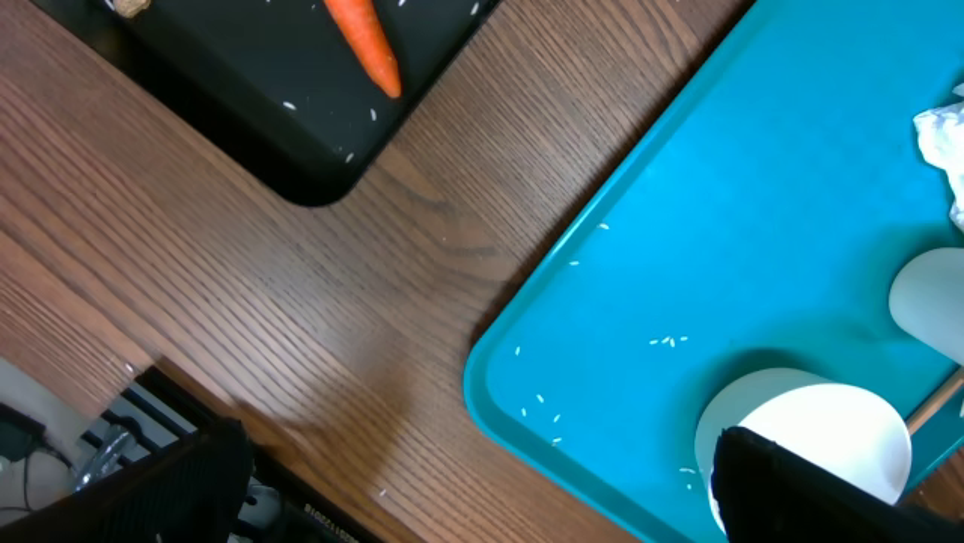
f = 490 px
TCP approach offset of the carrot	0.197 m.
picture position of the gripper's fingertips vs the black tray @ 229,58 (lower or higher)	Lower.
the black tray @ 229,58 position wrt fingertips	Left 0.135 m / up 0.061 m / forward 0.212 m.
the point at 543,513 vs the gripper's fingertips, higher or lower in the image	Lower.
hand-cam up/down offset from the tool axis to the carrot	Up 0.058 m.
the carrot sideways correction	Left 0.051 m.
